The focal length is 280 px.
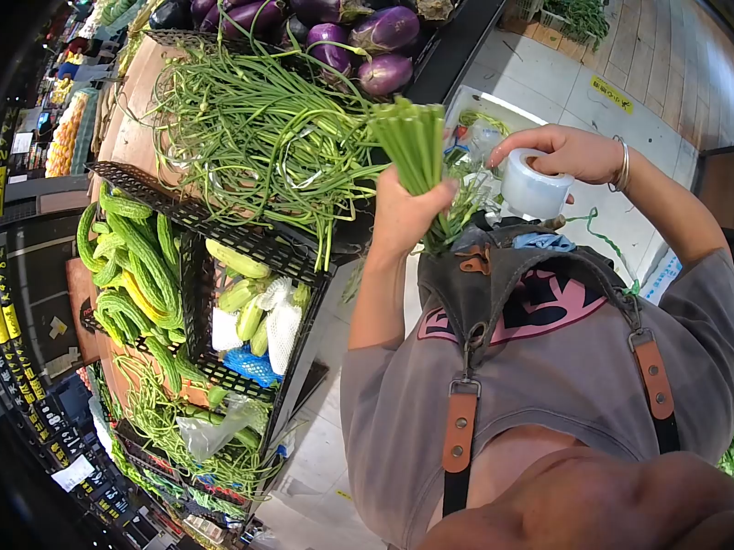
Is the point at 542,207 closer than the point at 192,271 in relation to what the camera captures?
Yes

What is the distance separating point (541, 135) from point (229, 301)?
64.7cm

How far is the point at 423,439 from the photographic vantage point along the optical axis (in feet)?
0.630

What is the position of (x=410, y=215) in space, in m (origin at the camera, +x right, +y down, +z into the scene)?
(0.040, -0.054, 0.254)

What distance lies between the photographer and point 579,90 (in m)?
0.972

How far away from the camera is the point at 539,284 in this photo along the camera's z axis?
233mm

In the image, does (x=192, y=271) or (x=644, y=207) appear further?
(x=192, y=271)

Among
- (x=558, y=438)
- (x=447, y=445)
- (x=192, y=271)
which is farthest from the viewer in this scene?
(x=192, y=271)

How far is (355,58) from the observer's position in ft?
1.227

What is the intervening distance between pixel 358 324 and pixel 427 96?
98.7 cm

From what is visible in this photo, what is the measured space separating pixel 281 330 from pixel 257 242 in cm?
20.2

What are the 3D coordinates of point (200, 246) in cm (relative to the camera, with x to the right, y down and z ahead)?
(-41.1, -7.1, 60.6)

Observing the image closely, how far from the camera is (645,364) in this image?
0.409 feet

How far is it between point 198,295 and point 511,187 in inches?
28.68

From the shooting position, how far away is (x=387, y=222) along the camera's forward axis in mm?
266

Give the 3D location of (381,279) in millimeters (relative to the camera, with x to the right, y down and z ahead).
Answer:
(16, 5, 307)

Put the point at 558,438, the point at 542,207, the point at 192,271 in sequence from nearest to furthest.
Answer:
the point at 558,438 → the point at 542,207 → the point at 192,271

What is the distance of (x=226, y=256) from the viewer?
549 millimetres

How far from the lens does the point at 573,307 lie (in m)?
0.195

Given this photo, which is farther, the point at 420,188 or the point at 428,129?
the point at 420,188

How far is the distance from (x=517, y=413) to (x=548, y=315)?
0.094m

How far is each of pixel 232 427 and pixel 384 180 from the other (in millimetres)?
838

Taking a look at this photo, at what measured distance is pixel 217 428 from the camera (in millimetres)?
665
